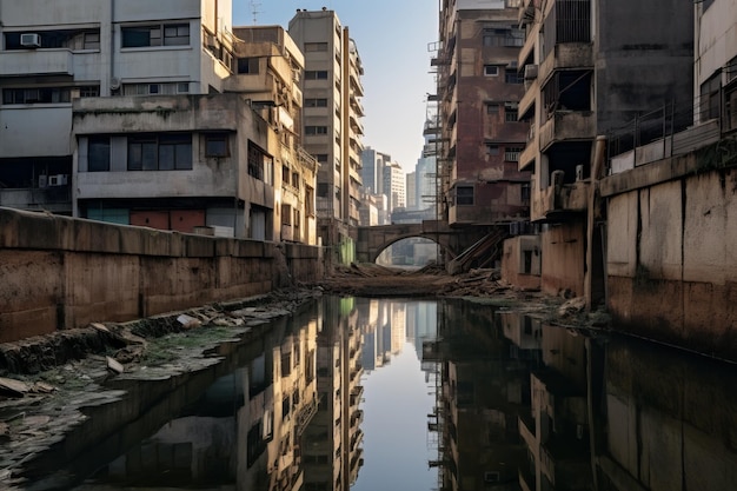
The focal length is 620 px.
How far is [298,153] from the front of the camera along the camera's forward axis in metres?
46.7

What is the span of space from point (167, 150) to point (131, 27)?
9.97 metres

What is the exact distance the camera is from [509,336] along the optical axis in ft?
52.3

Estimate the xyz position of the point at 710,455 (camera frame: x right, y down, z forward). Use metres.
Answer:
(3.44, 2.11, 6.21)

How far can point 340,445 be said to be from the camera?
6887 millimetres

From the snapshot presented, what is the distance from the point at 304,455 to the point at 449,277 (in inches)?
1550

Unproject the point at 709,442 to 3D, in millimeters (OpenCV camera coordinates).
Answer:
(3683, 2124, 6676)

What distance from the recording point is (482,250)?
154ft

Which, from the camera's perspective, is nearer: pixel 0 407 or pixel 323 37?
pixel 0 407

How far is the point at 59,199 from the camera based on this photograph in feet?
108

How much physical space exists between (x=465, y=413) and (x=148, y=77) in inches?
1236

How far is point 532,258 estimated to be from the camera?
30.3 meters

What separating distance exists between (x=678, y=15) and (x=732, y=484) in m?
22.5

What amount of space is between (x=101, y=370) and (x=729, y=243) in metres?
11.0

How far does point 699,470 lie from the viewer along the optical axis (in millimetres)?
5762

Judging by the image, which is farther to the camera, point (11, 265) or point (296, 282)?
point (296, 282)

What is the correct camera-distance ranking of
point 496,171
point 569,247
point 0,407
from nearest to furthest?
point 0,407 → point 569,247 → point 496,171

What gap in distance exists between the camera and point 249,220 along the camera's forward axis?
1216 inches

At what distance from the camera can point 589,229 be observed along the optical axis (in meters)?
19.0

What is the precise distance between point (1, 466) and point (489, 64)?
1941 inches

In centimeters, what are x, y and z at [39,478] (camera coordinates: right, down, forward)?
(-279, 198, 524)

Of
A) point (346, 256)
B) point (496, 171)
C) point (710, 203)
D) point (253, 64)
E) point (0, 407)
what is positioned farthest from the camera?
point (346, 256)

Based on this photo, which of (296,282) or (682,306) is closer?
(682,306)
